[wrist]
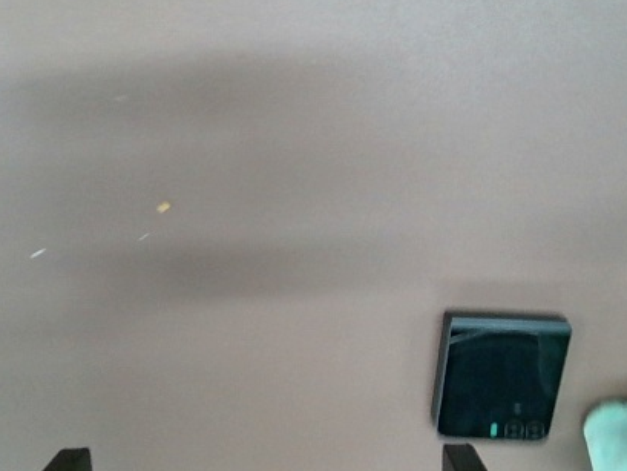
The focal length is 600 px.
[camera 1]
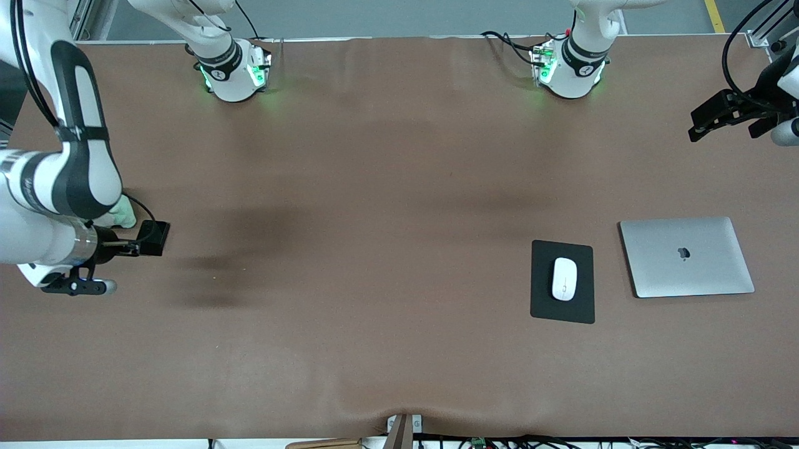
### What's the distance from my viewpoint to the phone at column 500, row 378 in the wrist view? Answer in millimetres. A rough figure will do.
364 millimetres

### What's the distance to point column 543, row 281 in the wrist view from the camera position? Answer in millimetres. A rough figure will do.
353 millimetres

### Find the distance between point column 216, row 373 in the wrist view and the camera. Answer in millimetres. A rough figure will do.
373 millimetres

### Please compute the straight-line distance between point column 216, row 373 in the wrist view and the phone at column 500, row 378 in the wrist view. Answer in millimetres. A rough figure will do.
176 millimetres

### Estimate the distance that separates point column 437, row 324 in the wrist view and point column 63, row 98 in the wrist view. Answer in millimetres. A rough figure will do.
251 millimetres

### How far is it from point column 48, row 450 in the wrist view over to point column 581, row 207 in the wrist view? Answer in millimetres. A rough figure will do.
371 millimetres

